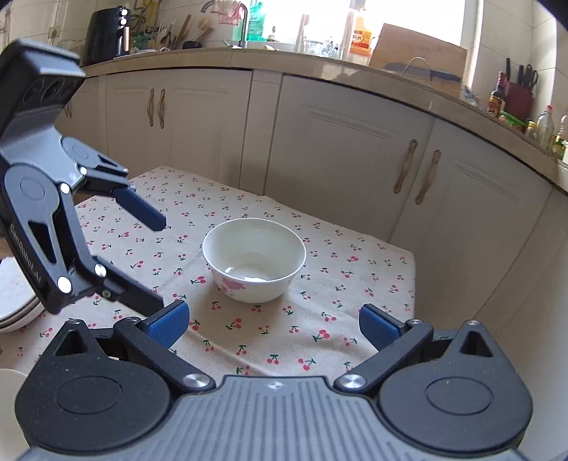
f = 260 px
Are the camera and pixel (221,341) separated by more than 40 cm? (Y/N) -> N
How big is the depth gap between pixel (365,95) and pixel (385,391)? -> Around 46.0 cm
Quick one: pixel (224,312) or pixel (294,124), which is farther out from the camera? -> Pixel (294,124)
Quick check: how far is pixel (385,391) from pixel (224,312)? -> Around 23.4 cm
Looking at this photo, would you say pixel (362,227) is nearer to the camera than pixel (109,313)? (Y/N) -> N
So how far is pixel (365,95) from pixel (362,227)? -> Around 34.1 cm
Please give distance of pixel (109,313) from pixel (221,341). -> Around 12.6 cm
